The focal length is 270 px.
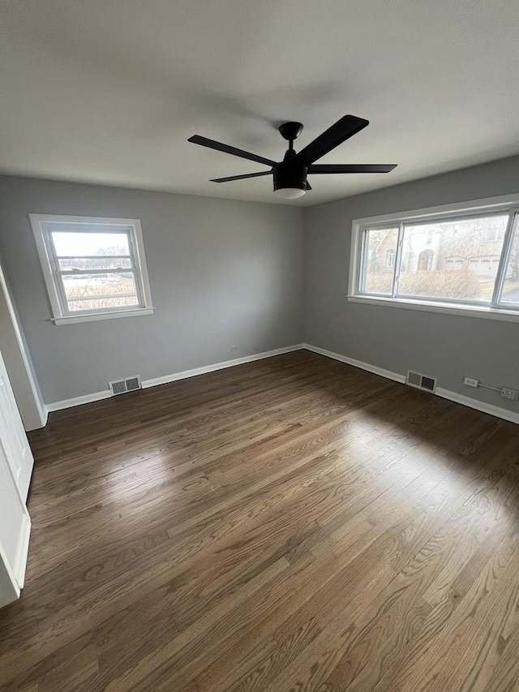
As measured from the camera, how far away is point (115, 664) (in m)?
1.09

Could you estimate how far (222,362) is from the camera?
13.6 feet

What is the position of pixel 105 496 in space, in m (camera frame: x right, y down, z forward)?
(-1.11, 1.07, 1.91)

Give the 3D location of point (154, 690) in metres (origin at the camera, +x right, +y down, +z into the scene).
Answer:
(-0.40, 1.31, 1.02)

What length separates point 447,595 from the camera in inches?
51.3

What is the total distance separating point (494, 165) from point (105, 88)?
10.2 ft

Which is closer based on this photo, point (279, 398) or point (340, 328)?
point (279, 398)

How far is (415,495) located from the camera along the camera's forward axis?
185 cm

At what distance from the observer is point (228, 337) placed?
13.5 feet

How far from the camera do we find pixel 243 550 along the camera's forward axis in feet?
5.00

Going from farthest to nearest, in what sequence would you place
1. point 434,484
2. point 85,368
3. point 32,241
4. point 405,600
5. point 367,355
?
point 367,355 → point 85,368 → point 32,241 → point 434,484 → point 405,600

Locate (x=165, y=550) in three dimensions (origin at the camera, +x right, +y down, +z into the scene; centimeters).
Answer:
(-54, 117, 154)

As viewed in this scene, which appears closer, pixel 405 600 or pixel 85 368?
pixel 405 600

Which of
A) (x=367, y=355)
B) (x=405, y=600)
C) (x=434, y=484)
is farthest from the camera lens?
(x=367, y=355)

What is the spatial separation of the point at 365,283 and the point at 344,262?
44cm

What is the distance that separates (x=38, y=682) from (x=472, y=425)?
3.31 metres

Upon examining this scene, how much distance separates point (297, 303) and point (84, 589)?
13.9 ft

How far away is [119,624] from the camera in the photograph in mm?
1218

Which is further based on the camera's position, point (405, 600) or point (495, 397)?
point (495, 397)

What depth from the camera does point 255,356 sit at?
4469mm

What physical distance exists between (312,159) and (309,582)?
2313 mm

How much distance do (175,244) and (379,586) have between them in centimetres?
363

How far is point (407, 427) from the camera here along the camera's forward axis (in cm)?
256
